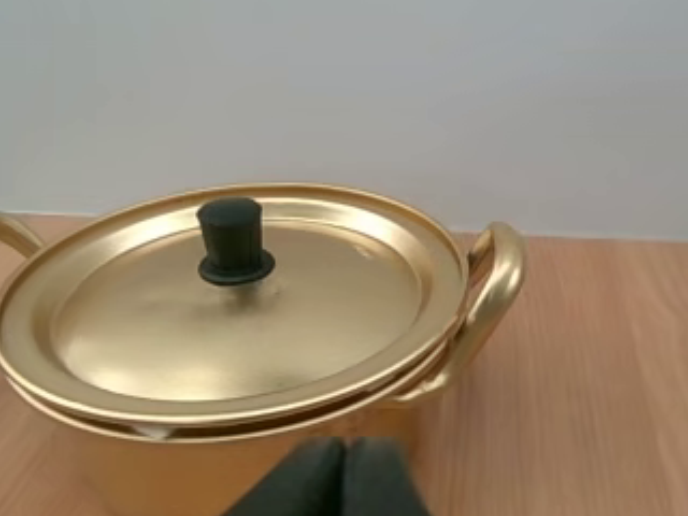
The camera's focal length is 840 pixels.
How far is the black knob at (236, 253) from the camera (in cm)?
29.3
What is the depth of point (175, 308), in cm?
28.6
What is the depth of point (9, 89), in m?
0.480
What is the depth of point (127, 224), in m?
0.343
